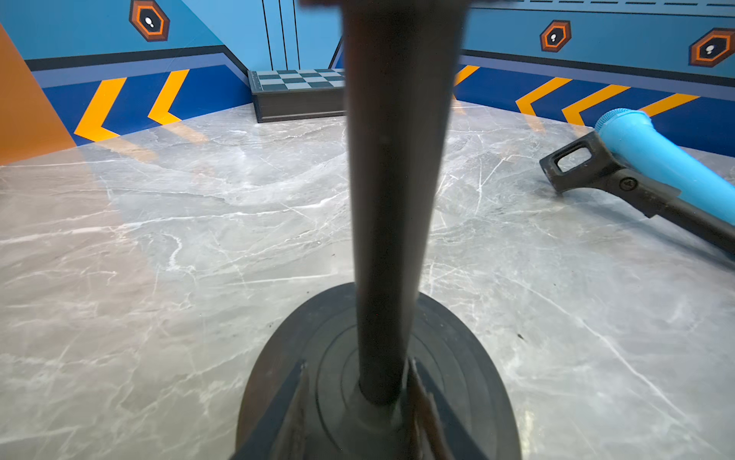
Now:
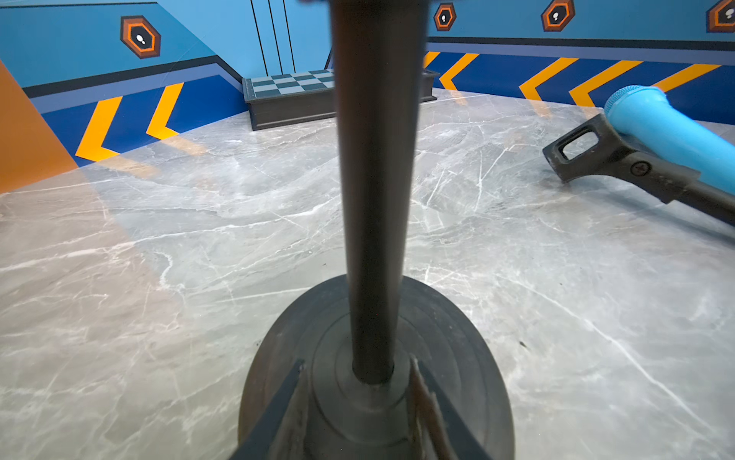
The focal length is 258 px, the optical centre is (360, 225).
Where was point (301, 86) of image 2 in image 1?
[307, 83]
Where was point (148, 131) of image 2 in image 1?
[150, 115]
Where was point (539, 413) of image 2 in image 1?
[535, 398]
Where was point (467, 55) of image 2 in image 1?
[468, 67]
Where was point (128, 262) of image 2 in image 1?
[136, 242]
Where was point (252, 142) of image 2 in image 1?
[257, 134]
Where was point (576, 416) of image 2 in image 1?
[568, 401]
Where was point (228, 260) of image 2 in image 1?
[238, 246]
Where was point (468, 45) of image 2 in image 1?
[470, 57]
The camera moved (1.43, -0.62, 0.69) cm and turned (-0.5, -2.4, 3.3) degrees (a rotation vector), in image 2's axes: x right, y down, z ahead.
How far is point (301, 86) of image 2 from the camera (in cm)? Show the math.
Same point in image 1: (307, 83)
Lens distortion: small, but non-square pixels can throw off triangulation
Depth ≈ 40.5 cm
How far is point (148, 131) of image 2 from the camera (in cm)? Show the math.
Same point in image 1: (150, 115)
Lens distortion: small
Without the rotation = (150, 115) rotated by (0.5, 2.4, -3.3) degrees = (161, 128)
Disparity in x = 161 - 148 = 13 px
Pixels from centre = 161 - 360 = -199 px
Depth = (focal length × move right - pixels from centre × move ahead) / disparity = (258 × 1.43 - (-199) × 0.69) / 13 = (368.94 - (-137.31)) / 13 = 506.25 / 13 = 38.9 cm
